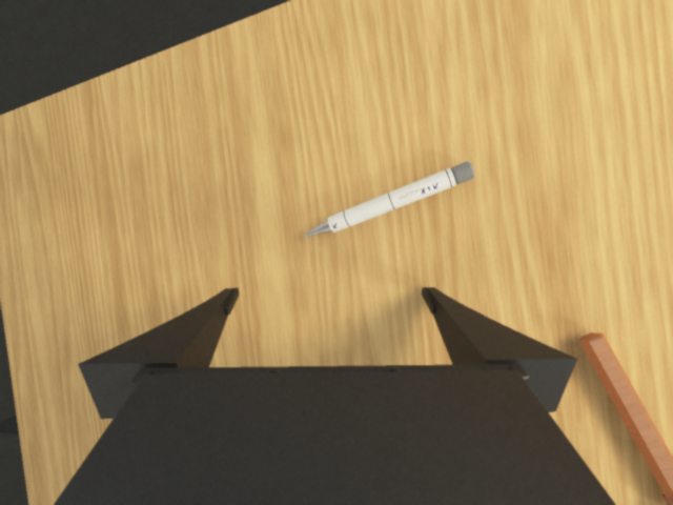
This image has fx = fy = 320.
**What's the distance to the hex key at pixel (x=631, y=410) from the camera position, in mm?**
Around 128 millimetres.

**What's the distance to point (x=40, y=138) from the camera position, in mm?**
Around 238 millimetres.

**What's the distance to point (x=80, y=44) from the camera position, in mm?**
Around 1251 millimetres.

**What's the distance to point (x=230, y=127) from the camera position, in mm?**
Around 187 millimetres.

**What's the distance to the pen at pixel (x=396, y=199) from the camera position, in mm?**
Around 152 millimetres.

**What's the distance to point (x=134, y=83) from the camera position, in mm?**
Around 208 millimetres.

